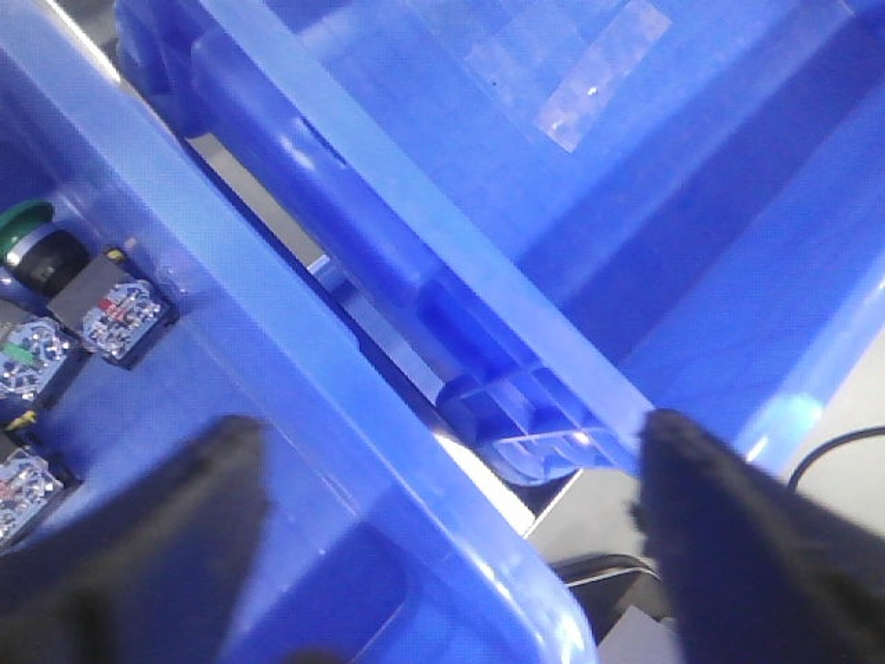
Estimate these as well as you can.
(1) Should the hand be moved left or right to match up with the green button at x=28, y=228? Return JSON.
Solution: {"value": "left"}
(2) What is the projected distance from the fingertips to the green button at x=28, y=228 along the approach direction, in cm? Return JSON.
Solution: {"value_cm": 20}
